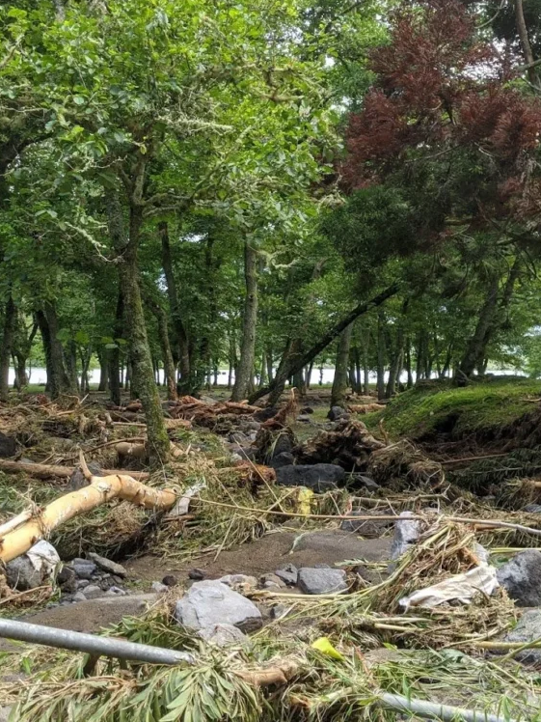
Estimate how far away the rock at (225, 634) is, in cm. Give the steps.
Opposite edges: (200, 636), (246, 634)
Physical size ≈ 23.1 cm
Size in the image = √((246 - 200)² + (636 - 634)²) = 46 px
Focal length ≈ 750 px
Depth = focal length · physical size / size in the image = 750 · 23.1 / 46 = 376.6 cm
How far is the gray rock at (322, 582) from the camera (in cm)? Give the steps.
Opposite edges: (296, 581), (347, 581)
Physical size ≈ 35.5 cm
Size in the image = 347 - 296 = 51 px
Depth = focal length · physical size / size in the image = 750 · 35.5 / 51 = 522.1 cm
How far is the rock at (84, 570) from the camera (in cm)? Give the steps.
Opposite edges: (69, 566), (97, 567)
Physical size ≈ 22.0 cm
Size in the image = √((97 - 69)² + (567 - 566)²) = 28 px
Depth = focal length · physical size / size in the image = 750 · 22.0 / 28 = 589.3 cm
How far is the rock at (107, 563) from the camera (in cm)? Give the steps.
Opposite edges: (86, 555), (127, 575)
Physical size ≈ 37.2 cm
Size in the image = √((127 - 86)² + (575 - 555)²) = 46 px
Depth = focal length · physical size / size in the image = 750 · 37.2 / 46 = 606.5 cm
